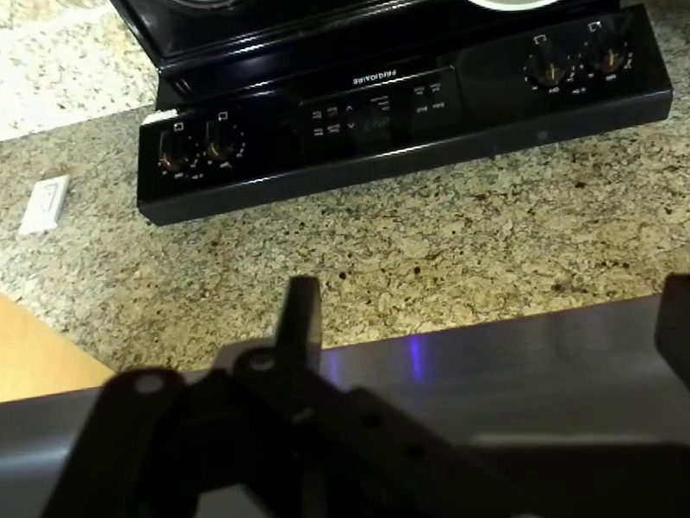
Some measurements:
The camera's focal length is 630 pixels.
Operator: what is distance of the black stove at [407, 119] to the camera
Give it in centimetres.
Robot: 87.8
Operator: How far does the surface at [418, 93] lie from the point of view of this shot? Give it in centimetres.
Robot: 89.0
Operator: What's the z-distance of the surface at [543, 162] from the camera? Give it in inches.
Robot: 34.8
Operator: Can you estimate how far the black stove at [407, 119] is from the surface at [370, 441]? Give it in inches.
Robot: 32.5
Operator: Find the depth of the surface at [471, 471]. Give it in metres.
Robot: 0.080
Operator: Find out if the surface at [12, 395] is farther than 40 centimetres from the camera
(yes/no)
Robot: Yes.
